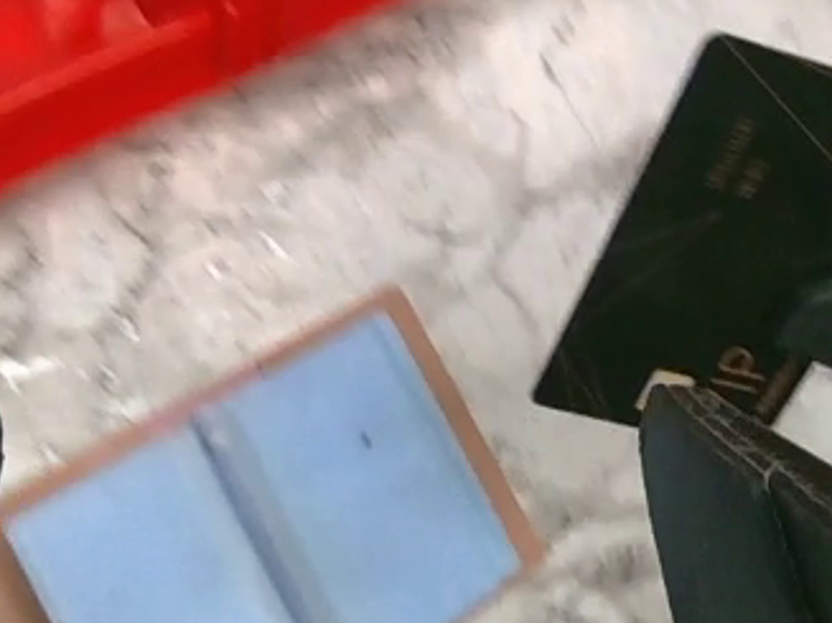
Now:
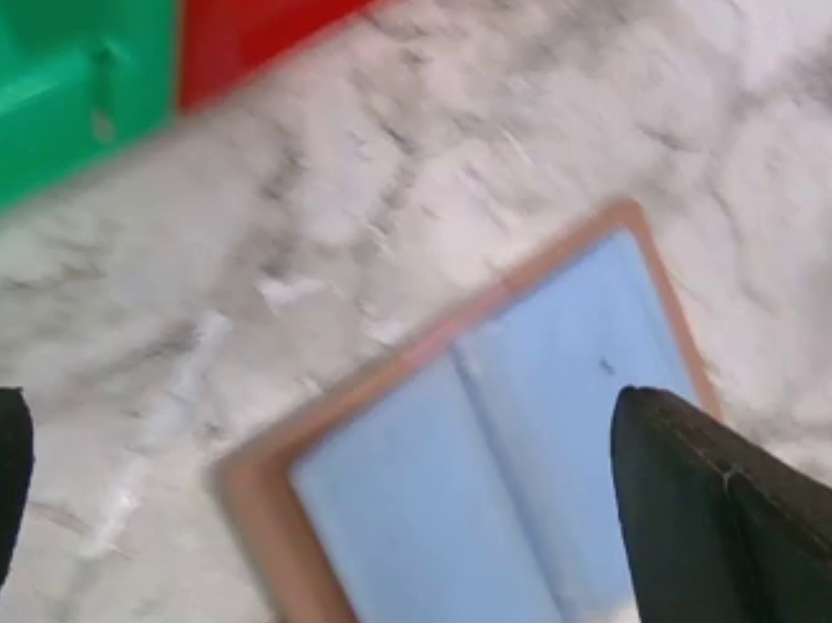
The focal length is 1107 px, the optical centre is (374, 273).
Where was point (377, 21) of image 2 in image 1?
[127, 143]
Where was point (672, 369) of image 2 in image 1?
[445, 447]
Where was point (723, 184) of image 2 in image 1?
[509, 273]
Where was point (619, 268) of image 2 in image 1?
[378, 350]
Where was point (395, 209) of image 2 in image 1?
[140, 299]
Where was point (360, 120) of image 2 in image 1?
[102, 224]
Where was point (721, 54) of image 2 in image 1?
[501, 158]
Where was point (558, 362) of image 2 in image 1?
[311, 434]
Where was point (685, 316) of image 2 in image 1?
[461, 395]
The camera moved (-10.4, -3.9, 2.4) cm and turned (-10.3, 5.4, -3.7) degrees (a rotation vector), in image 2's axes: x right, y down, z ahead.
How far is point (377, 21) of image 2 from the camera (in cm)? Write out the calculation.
Same point in image 1: (127, 143)
Lens distortion: small
Corrected for the turn = (127, 143) rotated by (10.3, -5.4, 3.7) degrees = (18, -92)
Parallax in x = 18 - 377 = -359 px
Pixels from centre = 18 - 374 = -356 px
Depth = (focal length * move right - pixels from centre * move ahead) / parallax = (1107 * (-10.4) - (-356) * 2.4) / (-359) = (-11512.8 - (-854.4)) / (-359) = -10658.4 / (-359) = 29.7 cm
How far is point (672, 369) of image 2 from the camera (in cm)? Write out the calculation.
Same point in image 1: (445, 447)
Lens distortion: small
Corrected for the turn = (445, 447) rotated by (10.3, -5.4, 3.7) degrees = (335, 247)
Parallax in x = 335 - 672 = -337 px
Pixels from centre = 335 - 374 = -39 px
Depth = (focal length * move right - pixels from centre * move ahead) / parallax = (1107 * (-10.4) - (-39) * 2.4) / (-337) = (-11512.8 - (-93.6)) / (-337) = -11419.2 / (-337) = 33.9 cm
